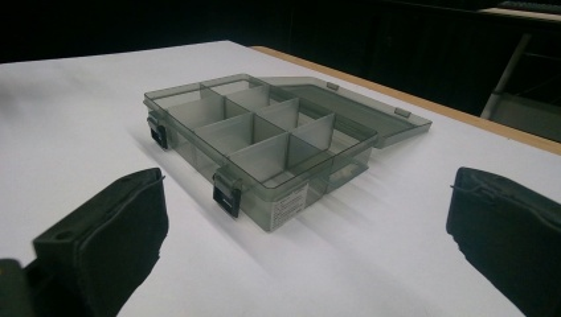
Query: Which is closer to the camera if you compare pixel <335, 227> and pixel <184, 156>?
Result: pixel <335, 227>
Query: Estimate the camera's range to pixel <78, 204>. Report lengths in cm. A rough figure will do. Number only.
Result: 21
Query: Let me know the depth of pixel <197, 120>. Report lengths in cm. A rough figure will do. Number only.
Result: 29
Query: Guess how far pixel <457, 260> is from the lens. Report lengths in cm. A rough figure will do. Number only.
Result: 20
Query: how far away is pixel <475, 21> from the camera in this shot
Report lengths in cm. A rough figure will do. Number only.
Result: 93
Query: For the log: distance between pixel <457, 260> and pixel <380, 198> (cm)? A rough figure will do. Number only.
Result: 7
